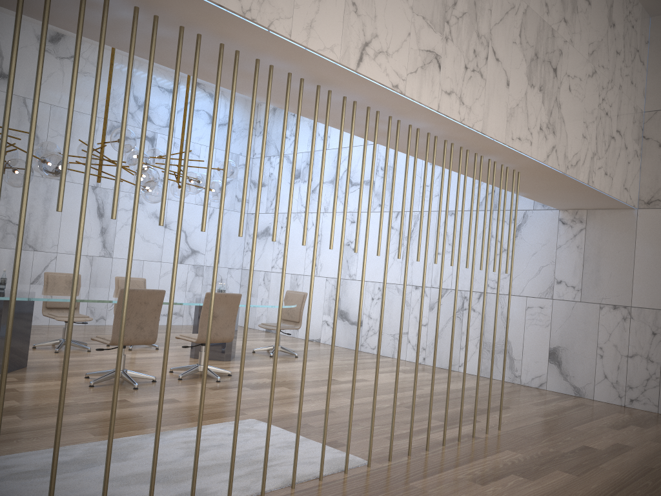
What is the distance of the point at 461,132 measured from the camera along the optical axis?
4.46 metres

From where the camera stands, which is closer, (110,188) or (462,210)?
(462,210)

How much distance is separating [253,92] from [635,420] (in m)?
5.72

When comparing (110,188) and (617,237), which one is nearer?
(617,237)

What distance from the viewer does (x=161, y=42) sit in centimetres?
318

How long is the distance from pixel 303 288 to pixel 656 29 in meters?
7.17

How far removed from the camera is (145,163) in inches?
275

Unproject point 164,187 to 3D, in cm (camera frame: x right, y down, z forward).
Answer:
(-80, -29, 277)

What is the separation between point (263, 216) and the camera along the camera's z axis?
40.7ft

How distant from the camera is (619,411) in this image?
6851mm

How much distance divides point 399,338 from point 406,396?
8.50 feet

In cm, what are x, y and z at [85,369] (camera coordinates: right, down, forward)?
(-274, 136, 640)

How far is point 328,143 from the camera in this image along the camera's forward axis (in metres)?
11.3

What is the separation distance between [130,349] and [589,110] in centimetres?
652

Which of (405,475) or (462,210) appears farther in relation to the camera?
(462,210)

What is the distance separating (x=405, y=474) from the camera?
390 centimetres

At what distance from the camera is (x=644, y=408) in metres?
7.02

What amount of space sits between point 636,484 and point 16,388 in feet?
17.2

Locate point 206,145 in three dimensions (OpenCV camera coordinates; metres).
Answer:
(-2.59, -2.14, 11.99)

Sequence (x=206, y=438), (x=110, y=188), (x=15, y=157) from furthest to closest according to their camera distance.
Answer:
(x=110, y=188) > (x=15, y=157) > (x=206, y=438)

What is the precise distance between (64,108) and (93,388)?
6.18 m

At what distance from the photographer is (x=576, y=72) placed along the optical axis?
571 centimetres

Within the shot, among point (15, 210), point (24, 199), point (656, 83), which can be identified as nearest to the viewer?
point (24, 199)
